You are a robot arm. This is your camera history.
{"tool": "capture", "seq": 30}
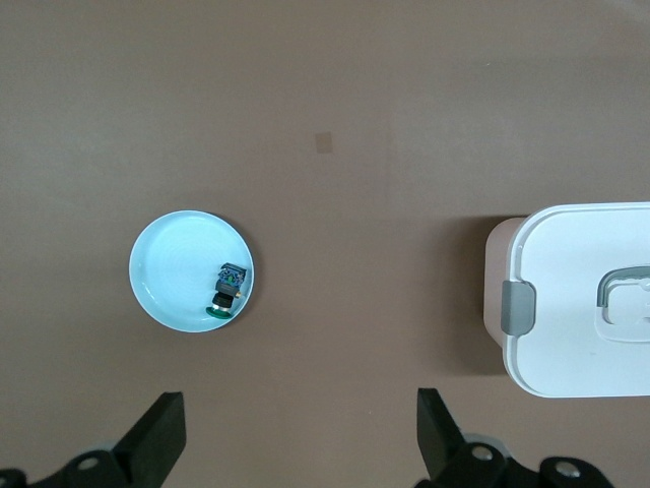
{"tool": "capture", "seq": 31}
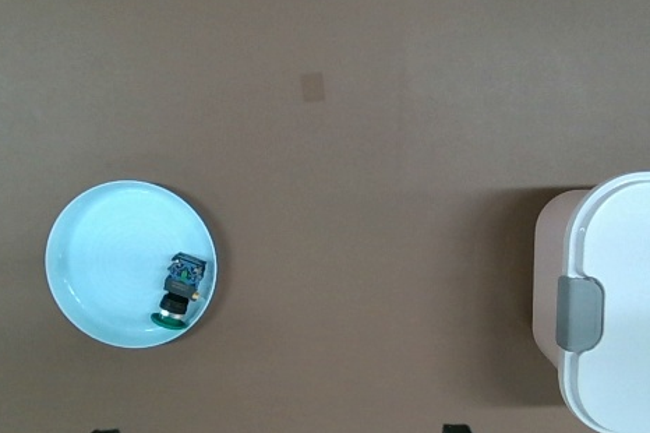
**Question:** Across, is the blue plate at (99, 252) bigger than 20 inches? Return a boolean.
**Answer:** False

